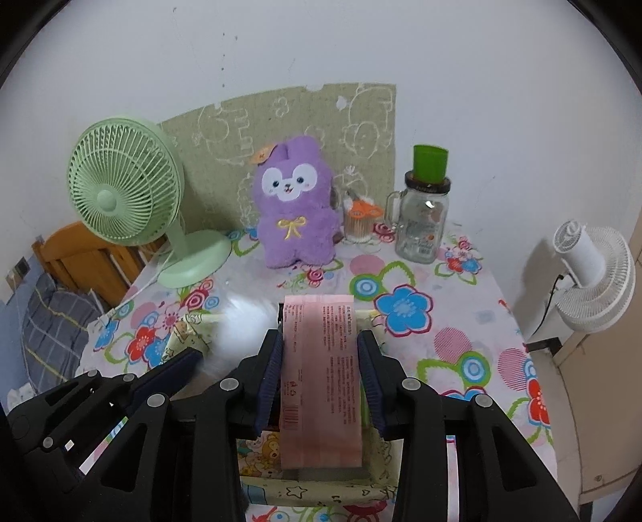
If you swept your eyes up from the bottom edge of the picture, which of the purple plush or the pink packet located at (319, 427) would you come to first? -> the pink packet
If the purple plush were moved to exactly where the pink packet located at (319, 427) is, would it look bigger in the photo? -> yes
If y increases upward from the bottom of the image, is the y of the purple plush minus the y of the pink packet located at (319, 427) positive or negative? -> positive
